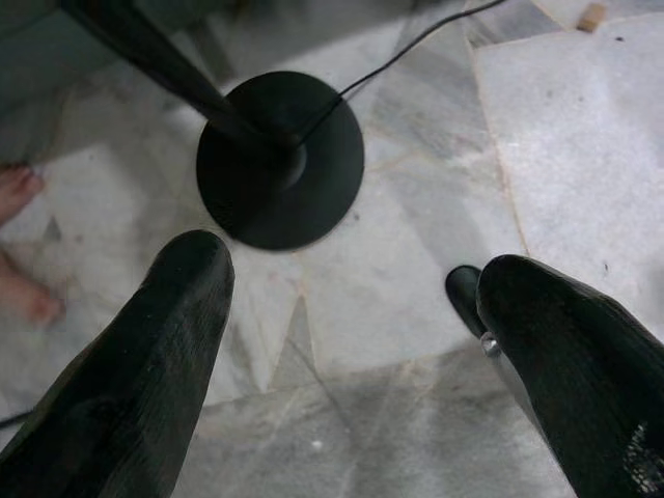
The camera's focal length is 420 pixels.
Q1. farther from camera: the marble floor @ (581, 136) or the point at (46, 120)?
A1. the point at (46, 120)

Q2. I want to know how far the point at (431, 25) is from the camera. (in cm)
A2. 63.6 centimeters

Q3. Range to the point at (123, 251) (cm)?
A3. 79.5 centimeters

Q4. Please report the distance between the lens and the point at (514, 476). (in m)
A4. 0.611 meters

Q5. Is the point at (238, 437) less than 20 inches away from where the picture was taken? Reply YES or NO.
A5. NO

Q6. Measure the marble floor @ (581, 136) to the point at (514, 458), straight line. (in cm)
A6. 47.4 centimeters

